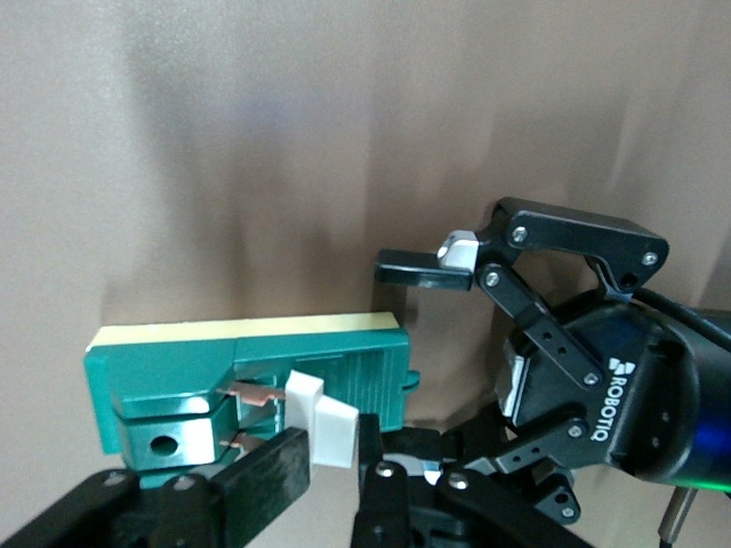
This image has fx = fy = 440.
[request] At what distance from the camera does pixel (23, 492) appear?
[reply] 19.2 cm.
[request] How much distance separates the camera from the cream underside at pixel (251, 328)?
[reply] 17.7 cm.
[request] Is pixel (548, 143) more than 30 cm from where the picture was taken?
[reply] Nope.
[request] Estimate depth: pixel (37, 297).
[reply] 16.3 cm.
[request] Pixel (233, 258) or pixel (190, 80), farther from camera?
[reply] Pixel (233, 258).
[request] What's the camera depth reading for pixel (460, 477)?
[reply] 11.4 cm.
